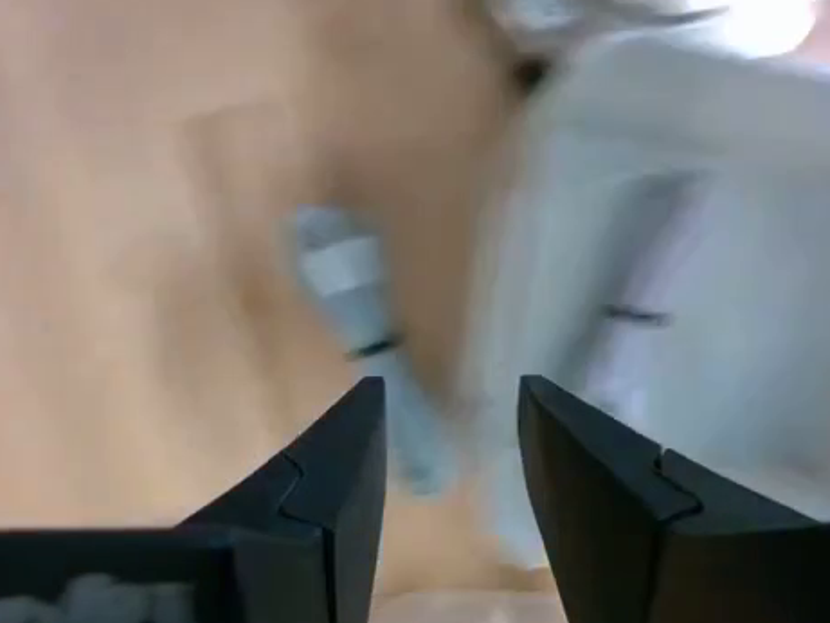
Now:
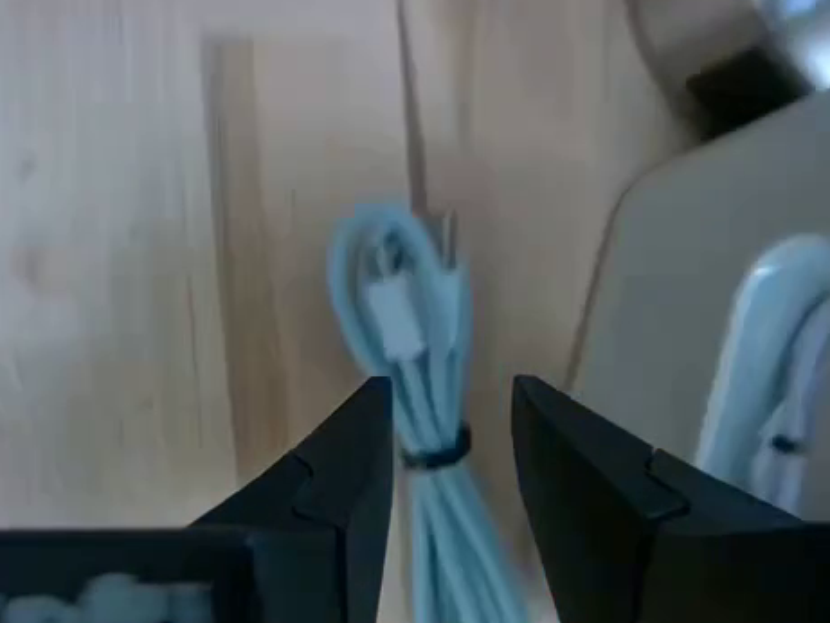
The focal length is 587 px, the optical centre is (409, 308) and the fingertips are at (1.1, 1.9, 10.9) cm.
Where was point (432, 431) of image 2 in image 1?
[360, 337]
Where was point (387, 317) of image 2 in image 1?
[325, 272]
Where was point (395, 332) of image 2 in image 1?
[332, 280]
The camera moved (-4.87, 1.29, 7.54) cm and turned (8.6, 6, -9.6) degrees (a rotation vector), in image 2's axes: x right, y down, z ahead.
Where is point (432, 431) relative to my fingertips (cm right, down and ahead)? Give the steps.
Same point in image 1: (360, 337)
Lens distortion: small
With the camera's turn undone = (360, 337) rotated by (-8.6, -6, 9.6) degrees = (284, 413)
Shift in x = 284 - 432 = -148 px
Pixels from centre = 284 - 409 = -125 px
Depth = (focal length × move right - pixels from centre × move ahead) / shift = (587 × (-4.87) - (-125) × 7.54) / (-148) = (-2858.69 - (-942.5)) / (-148) = -1916.19 / (-148) = 12.9 cm
Right of the camera = (x - centre x) × depth / focal length = (432 - 409) × 12.9 / 587 = 0.5 cm
Down from the camera = (y - centre y) × depth / focal length = (431 - 308) × 12.9 / 587 = 2.7 cm
From the fingertips = (right, down, depth) - fingertips = (0.5, 2.7, 12.9) - (1.1, 1.9, 10.9) = (-0.6, 0.8, 2.0) cm
Is that point where the fingertips would close? no
